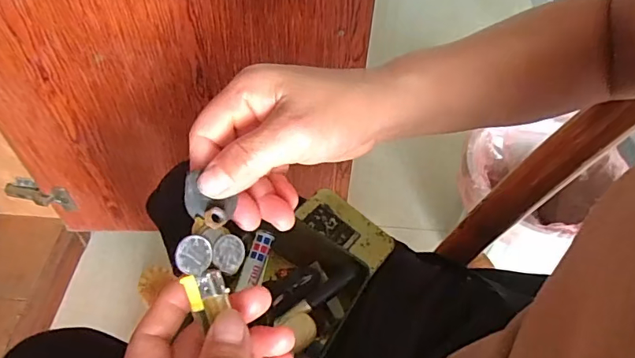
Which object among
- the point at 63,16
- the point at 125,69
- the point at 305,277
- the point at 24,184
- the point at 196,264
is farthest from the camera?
the point at 24,184

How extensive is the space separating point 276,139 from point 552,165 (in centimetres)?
29.8

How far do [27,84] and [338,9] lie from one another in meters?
0.40

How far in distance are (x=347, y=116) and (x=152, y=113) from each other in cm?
48.0

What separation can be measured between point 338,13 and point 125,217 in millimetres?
529

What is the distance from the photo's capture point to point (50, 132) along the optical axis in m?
0.67

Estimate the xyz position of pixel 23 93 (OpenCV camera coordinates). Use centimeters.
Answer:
(-38.0, -11.0, 61.3)

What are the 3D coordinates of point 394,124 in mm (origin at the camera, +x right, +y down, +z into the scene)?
(42, -30, 262)

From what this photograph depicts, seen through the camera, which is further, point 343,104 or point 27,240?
point 27,240

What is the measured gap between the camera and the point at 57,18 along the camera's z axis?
531 mm

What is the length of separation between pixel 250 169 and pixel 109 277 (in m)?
0.80

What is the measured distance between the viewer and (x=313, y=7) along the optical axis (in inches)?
20.96

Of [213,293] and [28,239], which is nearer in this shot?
[213,293]

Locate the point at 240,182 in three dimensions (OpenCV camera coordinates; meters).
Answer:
(-0.038, 0.002, 0.233)

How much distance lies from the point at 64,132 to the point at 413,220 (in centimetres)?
66.0

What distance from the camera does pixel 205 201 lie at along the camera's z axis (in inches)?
9.47

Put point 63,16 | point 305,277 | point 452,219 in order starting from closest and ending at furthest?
point 305,277, point 63,16, point 452,219

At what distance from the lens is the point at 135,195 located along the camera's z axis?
0.78 meters

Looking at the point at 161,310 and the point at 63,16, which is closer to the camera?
the point at 161,310

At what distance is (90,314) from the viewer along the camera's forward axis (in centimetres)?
87.3

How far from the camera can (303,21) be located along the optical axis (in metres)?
0.55

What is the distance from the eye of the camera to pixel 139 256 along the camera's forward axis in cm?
94.9

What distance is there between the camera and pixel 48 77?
1.954ft
